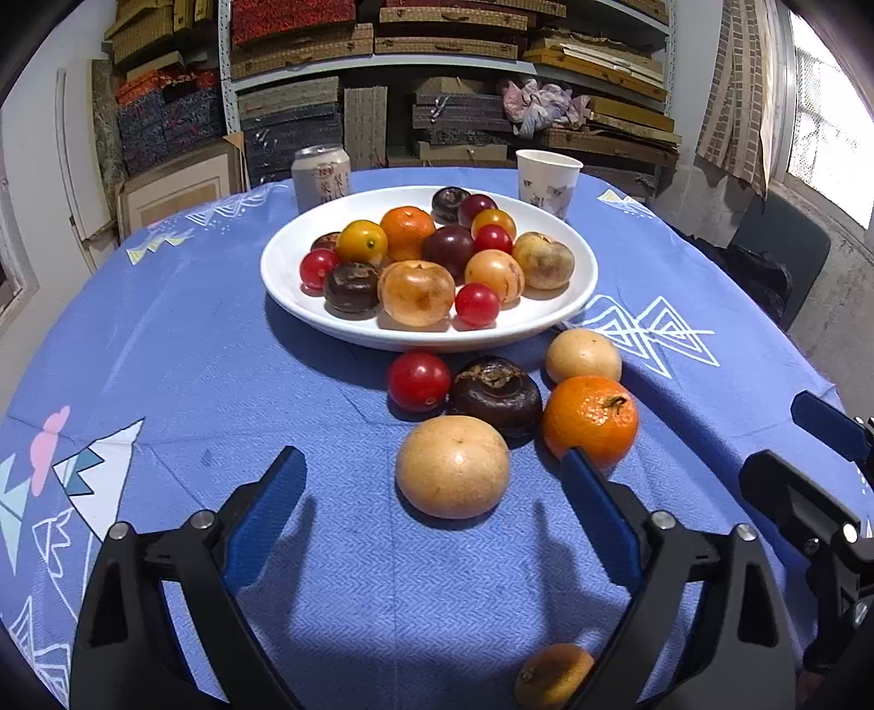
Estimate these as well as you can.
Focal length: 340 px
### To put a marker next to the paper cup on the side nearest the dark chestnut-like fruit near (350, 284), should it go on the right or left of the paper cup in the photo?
Left

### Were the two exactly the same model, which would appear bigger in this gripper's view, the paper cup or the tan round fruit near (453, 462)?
The tan round fruit

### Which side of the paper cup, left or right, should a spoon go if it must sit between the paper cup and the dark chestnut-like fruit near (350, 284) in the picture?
Left

